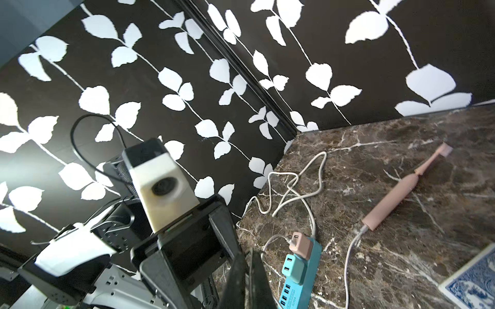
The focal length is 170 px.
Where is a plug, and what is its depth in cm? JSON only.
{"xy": [293, 266], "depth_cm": 36.0}
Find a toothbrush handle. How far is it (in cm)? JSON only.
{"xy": [406, 185], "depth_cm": 35.0}
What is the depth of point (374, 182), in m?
0.42
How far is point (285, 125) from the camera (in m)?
0.92
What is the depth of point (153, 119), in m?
0.68
